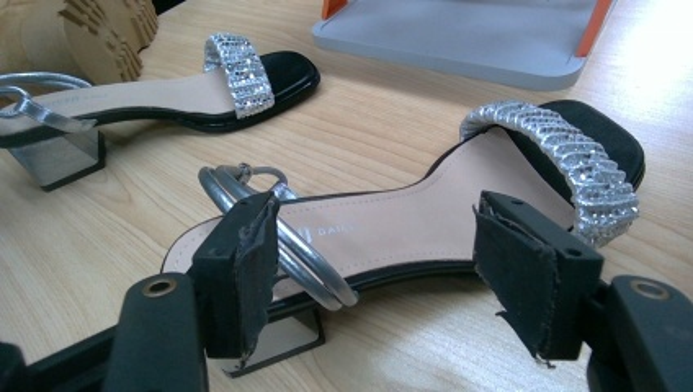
Find the depth of the grey two-tier stand at pixel (466, 41). Use cm. Return JSON. Answer: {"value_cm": 29.4}
Would you say the point at (272, 49) sits under 20 centimeters away from the camera? Return JSON. Answer: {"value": false}
Depth of the point at (463, 100) from the viewer in cm? Return JSON. Answer: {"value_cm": 26.0}
How far away does the point at (597, 213) sit from the point where this was shot in cm? Return JSON. Answer: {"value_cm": 13.8}
Ranking the point at (252, 75) and the point at (448, 162) by distance from the camera, which comes out farther? Return JSON. Answer: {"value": "point at (252, 75)"}
Tell me how far into the scene the point at (224, 160) sits, measured from the camera. Use cm. Return JSON. Answer: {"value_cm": 26.2}
